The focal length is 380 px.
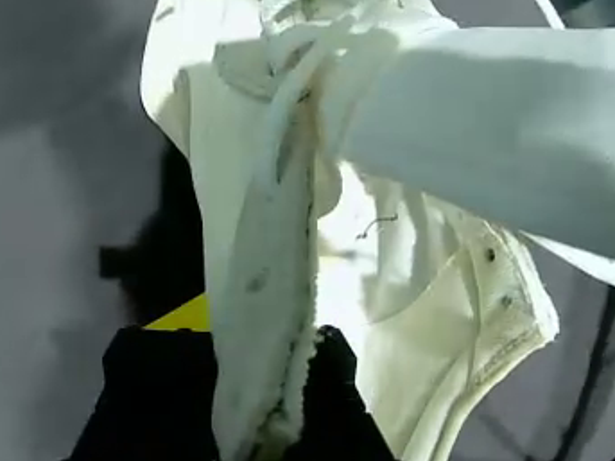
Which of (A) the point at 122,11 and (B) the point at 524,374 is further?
(B) the point at 524,374

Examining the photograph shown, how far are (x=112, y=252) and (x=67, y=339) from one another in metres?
0.062

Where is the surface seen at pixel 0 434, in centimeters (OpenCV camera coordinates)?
(-19.5, 15.8, 16.9)

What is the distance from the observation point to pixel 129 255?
0.189m

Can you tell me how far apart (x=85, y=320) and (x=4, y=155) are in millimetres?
106

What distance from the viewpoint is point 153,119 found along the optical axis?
18.2 cm

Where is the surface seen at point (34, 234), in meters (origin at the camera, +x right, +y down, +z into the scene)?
(-0.149, 0.009, 0.172)

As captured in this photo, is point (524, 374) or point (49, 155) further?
point (524, 374)

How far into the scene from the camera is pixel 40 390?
177 mm

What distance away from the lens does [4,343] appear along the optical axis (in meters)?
0.169

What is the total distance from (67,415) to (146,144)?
178 mm

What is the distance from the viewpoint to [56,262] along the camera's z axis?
17.7 centimetres

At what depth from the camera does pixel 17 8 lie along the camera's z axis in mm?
153

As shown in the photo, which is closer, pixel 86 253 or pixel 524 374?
pixel 86 253

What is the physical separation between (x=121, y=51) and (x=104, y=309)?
148 millimetres

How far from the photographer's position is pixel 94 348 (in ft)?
0.611

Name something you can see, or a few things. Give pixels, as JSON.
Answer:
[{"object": "sneaker", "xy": [280, 85]}, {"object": "padded tongue", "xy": [601, 137]}]

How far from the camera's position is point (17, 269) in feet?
0.558
